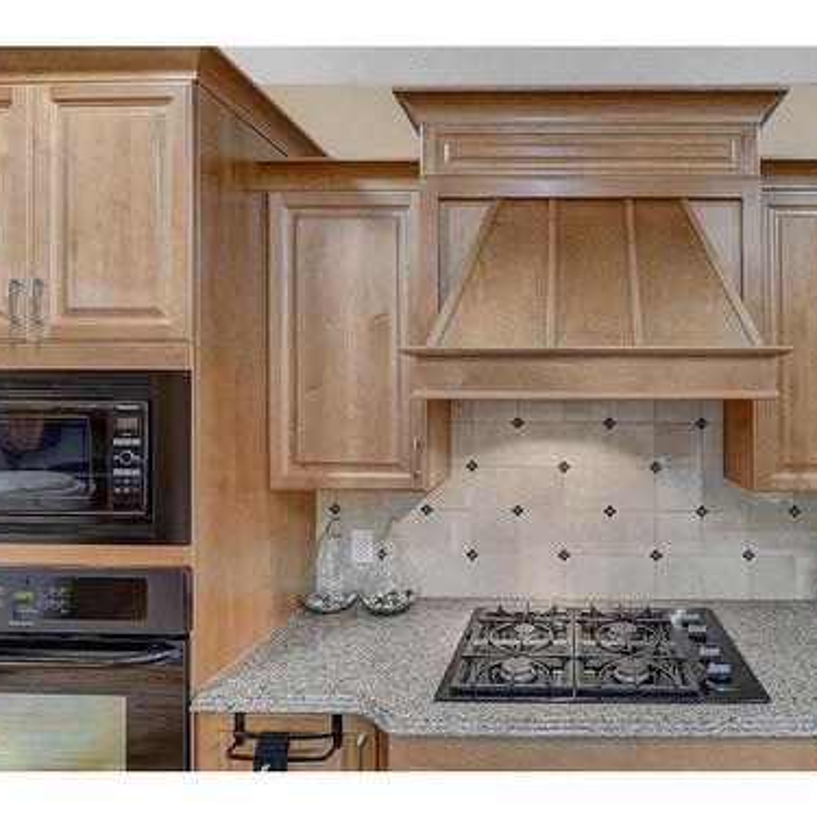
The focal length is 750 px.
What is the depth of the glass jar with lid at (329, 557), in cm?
244.3
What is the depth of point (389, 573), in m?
2.445
